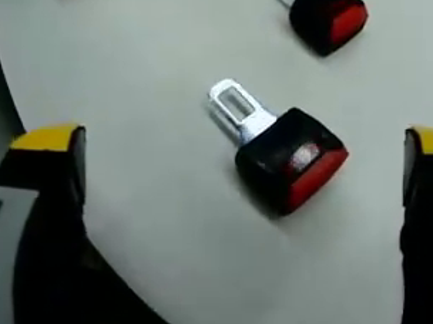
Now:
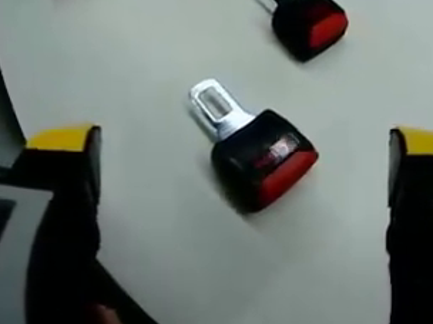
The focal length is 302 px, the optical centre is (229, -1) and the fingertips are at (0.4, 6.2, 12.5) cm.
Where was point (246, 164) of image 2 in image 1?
[275, 167]
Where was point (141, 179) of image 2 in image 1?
[160, 187]
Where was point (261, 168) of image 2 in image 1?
[291, 170]
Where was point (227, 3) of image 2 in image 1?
out of view
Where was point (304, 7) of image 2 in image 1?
[322, 0]
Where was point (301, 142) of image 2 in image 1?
[331, 141]
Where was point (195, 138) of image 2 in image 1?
[217, 141]
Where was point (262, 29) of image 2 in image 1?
[279, 24]
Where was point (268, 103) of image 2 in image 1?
[292, 101]
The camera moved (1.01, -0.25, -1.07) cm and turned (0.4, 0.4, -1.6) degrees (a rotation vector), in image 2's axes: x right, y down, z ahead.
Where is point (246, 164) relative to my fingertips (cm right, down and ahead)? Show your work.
In image 1: (275, 167)
Lens distortion: too large to triangulate
Estimated depth: about 14.2 cm
Right of the camera: about 0.9 cm
Down from the camera: about 8.7 cm
From the fingertips = (right, down, depth) - fingertips = (0.9, 8.7, 14.2) - (0.4, 6.2, 12.5) = (0.5, 2.5, 1.7) cm
Between the fingers? no
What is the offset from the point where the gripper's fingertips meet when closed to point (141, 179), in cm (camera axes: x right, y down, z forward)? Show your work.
In image 1: (160, 187)
Lens distortion: too large to triangulate
Estimated depth: about 15.2 cm
Right of the camera: about -5.3 cm
Down from the camera: about 10.8 cm
From the fingertips = (right, down, depth) - fingertips = (-5.3, 10.8, 15.2) - (0.4, 6.2, 12.5) = (-5.7, 4.6, 2.7) cm
Between the fingers? no
